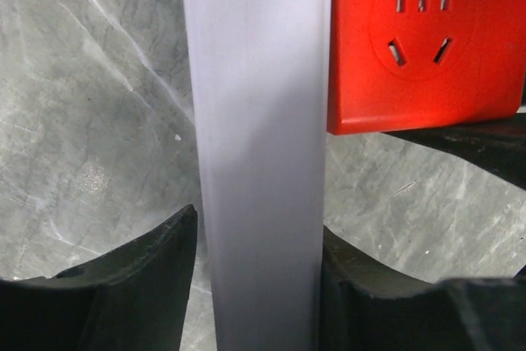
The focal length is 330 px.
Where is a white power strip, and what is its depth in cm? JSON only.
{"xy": [258, 27], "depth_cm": 6.9}
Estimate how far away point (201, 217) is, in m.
0.16
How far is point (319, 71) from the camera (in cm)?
7.4
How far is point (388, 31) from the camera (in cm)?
8.9
